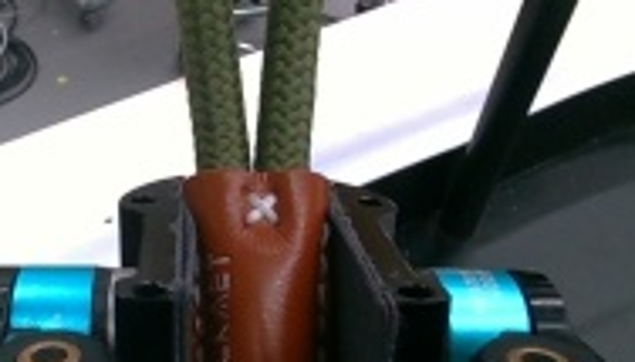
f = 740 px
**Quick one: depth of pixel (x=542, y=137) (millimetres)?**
It's roughly 270 mm from the lens.

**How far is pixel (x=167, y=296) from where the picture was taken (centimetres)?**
Around 7.3 cm.

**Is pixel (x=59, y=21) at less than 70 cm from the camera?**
No

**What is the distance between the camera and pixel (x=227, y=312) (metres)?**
0.087 m from the camera.

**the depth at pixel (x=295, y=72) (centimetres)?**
Looks like 9.7 cm.

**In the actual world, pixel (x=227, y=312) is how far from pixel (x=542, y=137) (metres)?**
About 0.204 m apart.

